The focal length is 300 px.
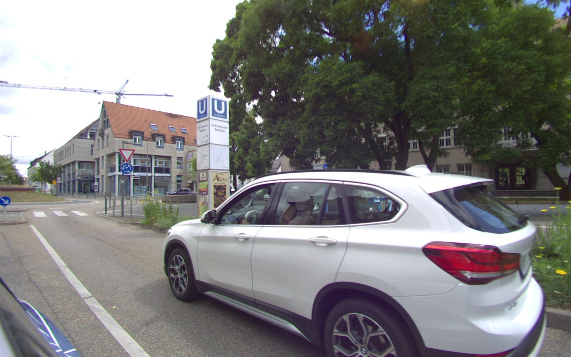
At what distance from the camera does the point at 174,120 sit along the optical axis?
6102cm

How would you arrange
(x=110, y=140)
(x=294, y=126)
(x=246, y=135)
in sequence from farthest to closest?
1. (x=110, y=140)
2. (x=246, y=135)
3. (x=294, y=126)

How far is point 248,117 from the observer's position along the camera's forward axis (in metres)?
21.2

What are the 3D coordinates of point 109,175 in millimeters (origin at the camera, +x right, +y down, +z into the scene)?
(-29364, -239, 50698)

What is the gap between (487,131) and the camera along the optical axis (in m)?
10.9

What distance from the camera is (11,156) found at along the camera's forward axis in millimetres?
33655

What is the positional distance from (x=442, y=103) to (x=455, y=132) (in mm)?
1496

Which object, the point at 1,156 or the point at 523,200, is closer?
the point at 523,200

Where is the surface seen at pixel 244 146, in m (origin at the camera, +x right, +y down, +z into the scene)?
(-2.20, -1.80, 17.76)

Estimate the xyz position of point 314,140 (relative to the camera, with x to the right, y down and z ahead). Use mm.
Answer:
(1453, -1570, 13068)

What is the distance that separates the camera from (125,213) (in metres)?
18.7

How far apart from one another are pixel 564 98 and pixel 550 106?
1.36ft

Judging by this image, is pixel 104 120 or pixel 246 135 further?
pixel 104 120

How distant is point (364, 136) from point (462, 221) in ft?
36.7

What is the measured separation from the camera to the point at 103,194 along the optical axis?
51.1 m

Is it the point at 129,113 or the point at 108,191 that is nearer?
the point at 108,191

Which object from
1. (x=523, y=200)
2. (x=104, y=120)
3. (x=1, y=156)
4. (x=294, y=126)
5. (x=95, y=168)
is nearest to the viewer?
(x=523, y=200)

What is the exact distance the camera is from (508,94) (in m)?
10.3

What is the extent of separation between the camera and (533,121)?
34.8 feet

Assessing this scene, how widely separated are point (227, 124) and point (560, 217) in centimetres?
868

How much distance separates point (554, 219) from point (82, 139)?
71526 millimetres

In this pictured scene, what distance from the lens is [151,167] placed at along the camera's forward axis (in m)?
52.2

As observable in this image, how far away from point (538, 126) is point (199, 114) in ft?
39.5
